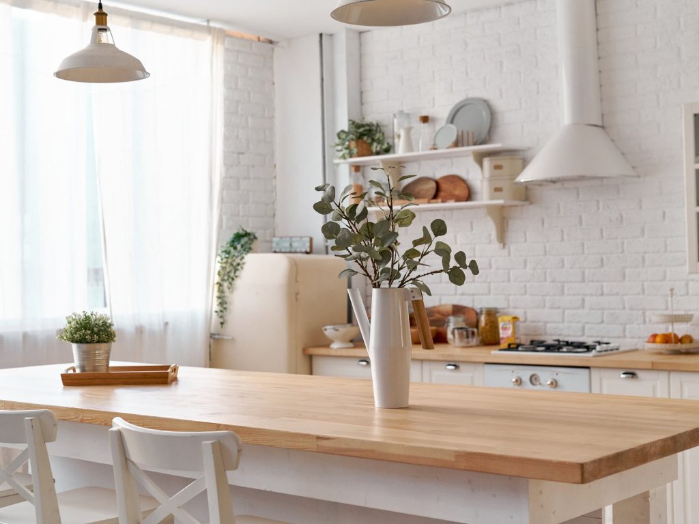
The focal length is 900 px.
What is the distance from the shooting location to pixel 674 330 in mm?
4809

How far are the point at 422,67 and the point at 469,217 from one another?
3.39ft

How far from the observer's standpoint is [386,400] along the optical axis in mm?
2480

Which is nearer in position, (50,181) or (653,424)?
(653,424)

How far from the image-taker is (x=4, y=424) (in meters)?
2.37

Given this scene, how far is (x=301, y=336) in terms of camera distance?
555 cm

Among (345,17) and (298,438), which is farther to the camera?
(345,17)

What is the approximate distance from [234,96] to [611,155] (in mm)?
2665

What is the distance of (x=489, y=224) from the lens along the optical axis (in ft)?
18.2

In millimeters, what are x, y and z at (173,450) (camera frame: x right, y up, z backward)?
(-377, -405, -1924)

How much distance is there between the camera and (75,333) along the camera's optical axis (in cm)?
333

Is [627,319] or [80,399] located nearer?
[80,399]

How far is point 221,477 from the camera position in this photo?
1854mm

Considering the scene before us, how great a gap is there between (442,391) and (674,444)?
2.95ft

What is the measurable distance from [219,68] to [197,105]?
1.07 ft

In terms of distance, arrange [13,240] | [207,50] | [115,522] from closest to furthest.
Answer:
[115,522] < [13,240] < [207,50]

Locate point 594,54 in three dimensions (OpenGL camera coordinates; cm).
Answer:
(137, 116, -501)

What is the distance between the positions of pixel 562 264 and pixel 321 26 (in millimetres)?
2277

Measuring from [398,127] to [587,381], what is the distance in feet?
7.05

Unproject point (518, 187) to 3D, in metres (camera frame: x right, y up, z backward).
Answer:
(1.01, 0.45, -5.34)

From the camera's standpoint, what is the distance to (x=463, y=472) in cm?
197

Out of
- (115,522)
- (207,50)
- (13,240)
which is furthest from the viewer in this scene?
(207,50)

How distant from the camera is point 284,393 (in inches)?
112
